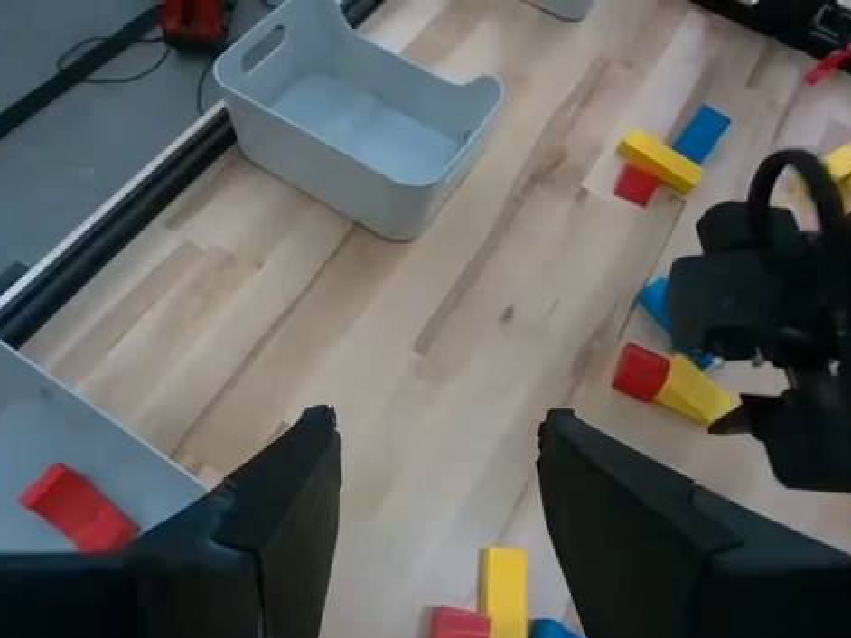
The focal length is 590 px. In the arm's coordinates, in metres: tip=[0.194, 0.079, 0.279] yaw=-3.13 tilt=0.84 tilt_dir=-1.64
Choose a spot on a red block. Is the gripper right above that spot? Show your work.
Red block: pixel (642, 367)
Where the gripper would land: (365, 579)
Error right in the picture ~ 0.197 m
Error up in the picture ~ 0.140 m
Picture right, in the arm's axes = (cos(yaw), sin(yaw)) = (cos(-3.13), sin(-3.13)) = (-1.000, -0.012)
Picture up, in the arm's axes = (-sin(yaw), cos(yaw)) = (0.012, -1.000)
Move = error right * picture right + error up * picture up = 0.197 * (-1.000, -0.012) + 0.140 * (0.012, -1.000) = (-0.195, -0.142) m
New position = tip + move = (0.194, 0.079) + (-0.195, -0.142) = (-0.001, -0.063) m
Length of the move = sqrt((-0.195)**2 + (-0.142)**2) = 0.241 m
Lined up (within 0.02 m)? 0.241 >= 0.02, so no
